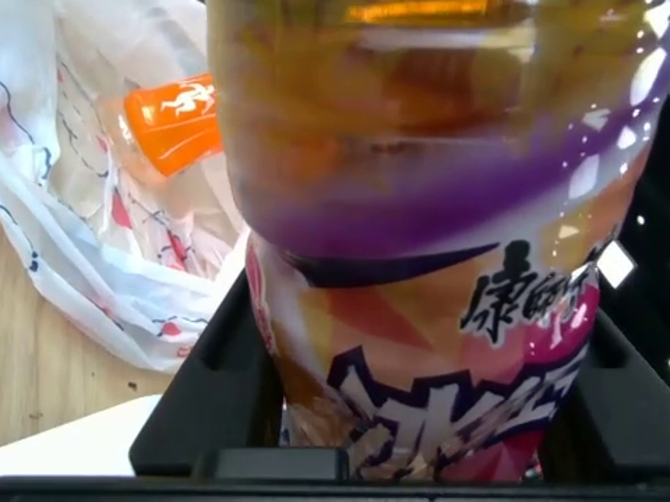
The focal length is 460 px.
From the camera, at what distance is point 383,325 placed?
64mm

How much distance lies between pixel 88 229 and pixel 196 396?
18.8 centimetres

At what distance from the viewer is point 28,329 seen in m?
0.18

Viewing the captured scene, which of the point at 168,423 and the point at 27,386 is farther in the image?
the point at 27,386

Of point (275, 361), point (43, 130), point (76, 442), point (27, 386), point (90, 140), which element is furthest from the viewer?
point (90, 140)

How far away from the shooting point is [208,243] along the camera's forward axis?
41.3 centimetres

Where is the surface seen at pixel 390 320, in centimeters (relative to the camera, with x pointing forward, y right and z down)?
(6.4, 0.8, 1.0)

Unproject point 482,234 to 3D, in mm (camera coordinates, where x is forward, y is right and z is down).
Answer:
(57, 19, -2)

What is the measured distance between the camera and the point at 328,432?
80mm

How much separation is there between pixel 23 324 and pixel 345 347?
0.16 metres

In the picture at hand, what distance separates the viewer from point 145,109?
33.8cm

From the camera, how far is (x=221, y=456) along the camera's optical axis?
0.06m

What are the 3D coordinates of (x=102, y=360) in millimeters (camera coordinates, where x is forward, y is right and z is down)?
(217, -107, 51)

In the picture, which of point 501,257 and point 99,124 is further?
point 99,124

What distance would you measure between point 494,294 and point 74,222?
0.22 m

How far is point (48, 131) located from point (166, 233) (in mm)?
126

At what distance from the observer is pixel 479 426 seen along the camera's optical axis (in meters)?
0.07

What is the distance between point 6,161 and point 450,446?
0.623ft

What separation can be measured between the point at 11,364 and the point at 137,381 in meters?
0.07

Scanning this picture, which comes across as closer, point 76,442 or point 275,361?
point 275,361

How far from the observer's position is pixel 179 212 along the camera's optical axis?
39.8 centimetres

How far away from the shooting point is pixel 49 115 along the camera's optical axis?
25.5cm

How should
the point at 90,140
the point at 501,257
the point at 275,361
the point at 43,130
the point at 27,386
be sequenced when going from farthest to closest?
the point at 90,140, the point at 43,130, the point at 27,386, the point at 275,361, the point at 501,257
